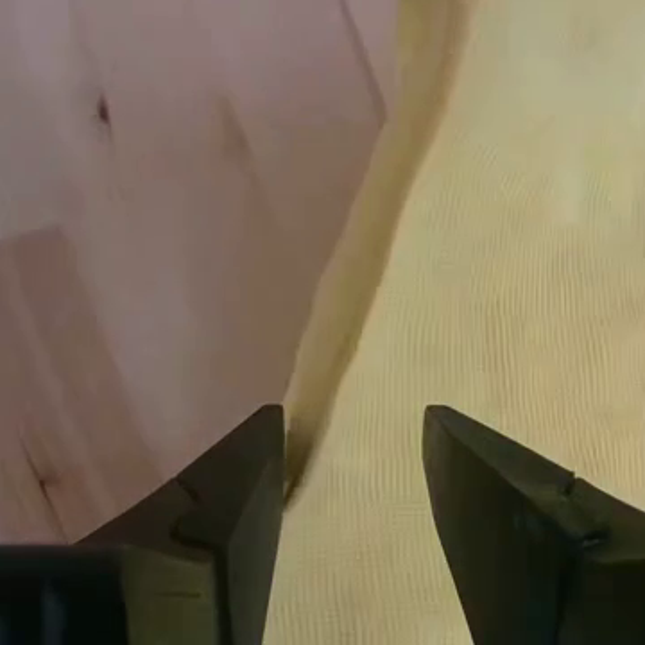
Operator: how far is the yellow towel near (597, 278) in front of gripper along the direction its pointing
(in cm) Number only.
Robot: 8
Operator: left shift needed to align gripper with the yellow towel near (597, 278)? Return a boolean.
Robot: False
